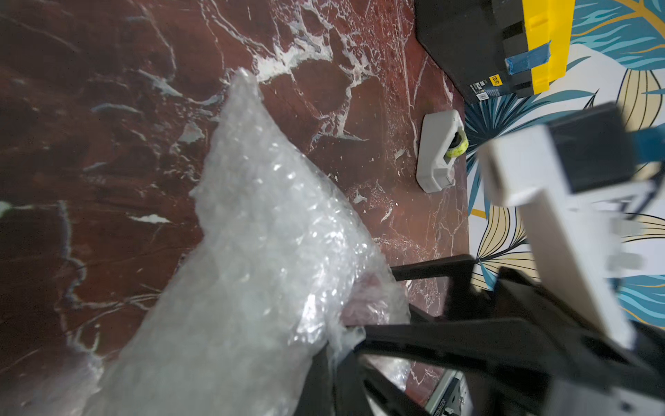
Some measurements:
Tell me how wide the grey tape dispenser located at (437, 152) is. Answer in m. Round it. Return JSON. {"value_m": 0.07}
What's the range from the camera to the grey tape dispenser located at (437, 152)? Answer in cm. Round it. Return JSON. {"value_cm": 35}
